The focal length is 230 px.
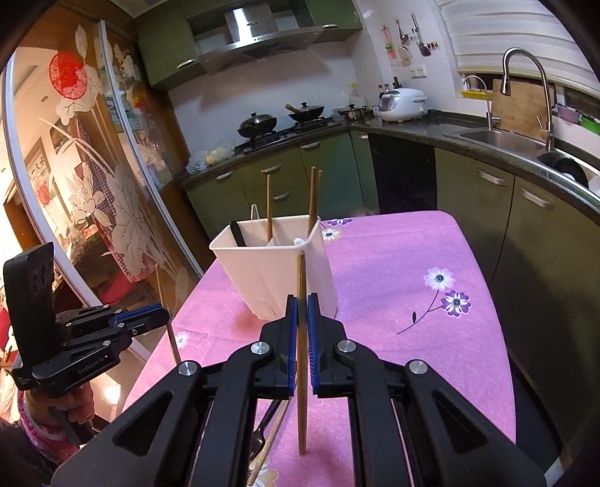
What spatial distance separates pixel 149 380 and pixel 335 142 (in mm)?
1682

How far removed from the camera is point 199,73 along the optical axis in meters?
1.43

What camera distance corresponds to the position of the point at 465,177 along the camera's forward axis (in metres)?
0.66

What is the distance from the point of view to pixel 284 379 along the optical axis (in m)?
0.07

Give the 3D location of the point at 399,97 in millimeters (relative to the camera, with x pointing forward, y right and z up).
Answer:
(1050, 595, 882)

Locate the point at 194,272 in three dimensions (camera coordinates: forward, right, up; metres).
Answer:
(1.321, -0.642, -0.153)

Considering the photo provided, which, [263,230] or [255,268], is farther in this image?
[263,230]

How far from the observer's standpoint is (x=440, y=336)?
0.817 ft

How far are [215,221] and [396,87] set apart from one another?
1747 mm

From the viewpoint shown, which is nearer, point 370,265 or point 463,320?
point 463,320

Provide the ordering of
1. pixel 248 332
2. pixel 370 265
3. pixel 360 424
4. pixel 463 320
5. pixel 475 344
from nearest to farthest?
pixel 360 424
pixel 475 344
pixel 463 320
pixel 248 332
pixel 370 265

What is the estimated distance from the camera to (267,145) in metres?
1.51

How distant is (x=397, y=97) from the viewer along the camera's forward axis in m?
1.06

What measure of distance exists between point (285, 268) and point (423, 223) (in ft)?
1.18

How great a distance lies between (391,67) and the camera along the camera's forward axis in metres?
1.33

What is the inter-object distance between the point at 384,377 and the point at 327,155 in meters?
1.69

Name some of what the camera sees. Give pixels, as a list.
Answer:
- glass door (75, 168)

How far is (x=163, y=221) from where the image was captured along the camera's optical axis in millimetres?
1126
